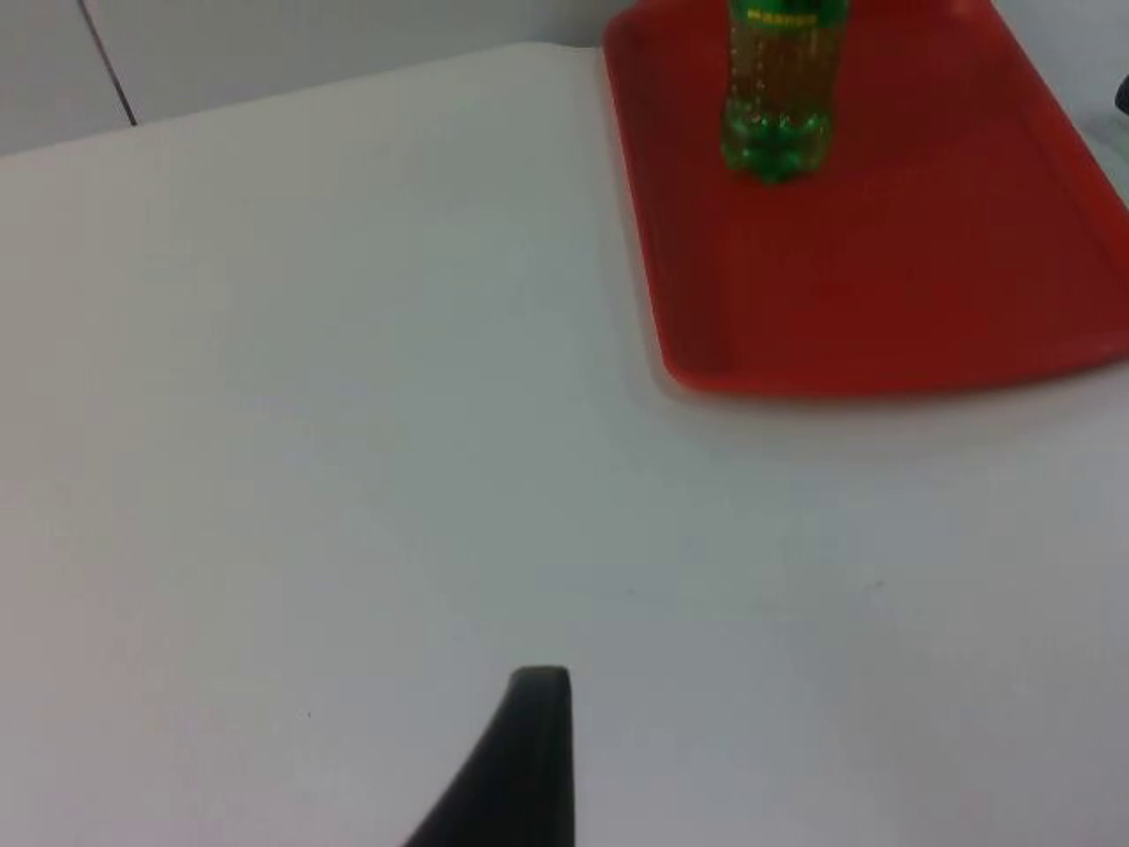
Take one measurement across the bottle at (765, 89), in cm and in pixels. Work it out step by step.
Real size ~ 5.5 cm
Edges: (729, 87), (831, 93)
Size in the image = sqrt((831 - 729)**2 + (93 - 87)**2) = 102 px
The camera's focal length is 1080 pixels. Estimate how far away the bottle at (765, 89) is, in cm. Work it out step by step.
Distance from the camera = focal length * real size / size in the image = 1080 * 5.5 / 102 = 58.2 cm
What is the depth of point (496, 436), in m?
0.519
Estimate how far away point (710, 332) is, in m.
0.549
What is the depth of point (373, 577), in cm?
47.2
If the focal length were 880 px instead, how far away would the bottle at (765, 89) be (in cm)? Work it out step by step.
Distance from the camera = focal length * real size / size in the image = 880 * 5.5 / 102 = 47.5 cm
